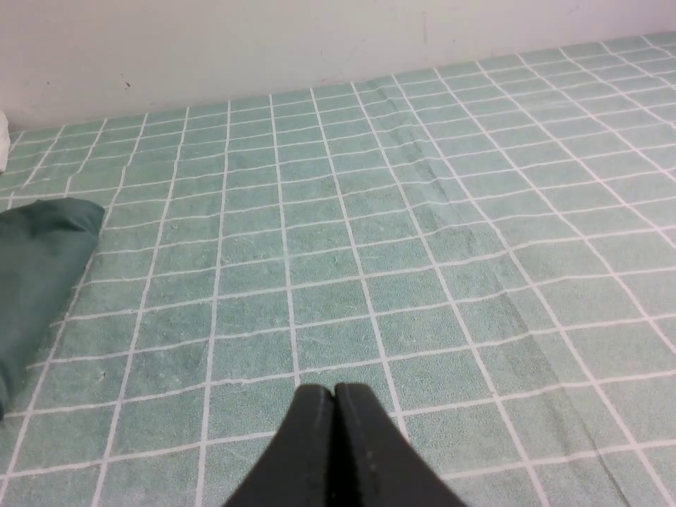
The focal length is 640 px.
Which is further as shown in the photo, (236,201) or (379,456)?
(236,201)

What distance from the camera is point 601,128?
57.0cm

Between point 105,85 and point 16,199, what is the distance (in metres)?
0.215

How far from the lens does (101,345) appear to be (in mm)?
383

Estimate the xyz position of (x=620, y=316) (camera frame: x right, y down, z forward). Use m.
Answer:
(0.155, 0.035, 0.359)

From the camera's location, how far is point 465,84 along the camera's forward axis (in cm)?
70.7

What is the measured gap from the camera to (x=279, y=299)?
40.5cm

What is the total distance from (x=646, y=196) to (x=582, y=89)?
22.9cm

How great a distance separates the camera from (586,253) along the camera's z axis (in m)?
0.413

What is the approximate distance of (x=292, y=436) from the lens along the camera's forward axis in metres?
0.093

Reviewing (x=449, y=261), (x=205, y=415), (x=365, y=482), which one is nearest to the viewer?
(x=365, y=482)

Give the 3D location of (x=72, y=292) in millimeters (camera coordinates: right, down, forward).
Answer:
(-183, 27, 435)

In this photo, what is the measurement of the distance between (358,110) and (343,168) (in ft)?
0.458

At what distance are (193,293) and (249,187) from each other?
0.154 meters

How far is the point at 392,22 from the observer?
731mm

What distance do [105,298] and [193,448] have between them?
159mm

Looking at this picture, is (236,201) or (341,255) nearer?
(341,255)

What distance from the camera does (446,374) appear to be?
1.093 feet

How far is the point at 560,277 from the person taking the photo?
39.4 cm

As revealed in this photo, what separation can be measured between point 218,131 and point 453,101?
9.65 inches

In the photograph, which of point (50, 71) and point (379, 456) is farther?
point (50, 71)

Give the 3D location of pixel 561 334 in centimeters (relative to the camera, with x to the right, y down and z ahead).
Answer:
(12.1, 4.4, 35.1)

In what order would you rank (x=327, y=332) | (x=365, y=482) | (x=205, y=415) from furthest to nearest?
1. (x=327, y=332)
2. (x=205, y=415)
3. (x=365, y=482)
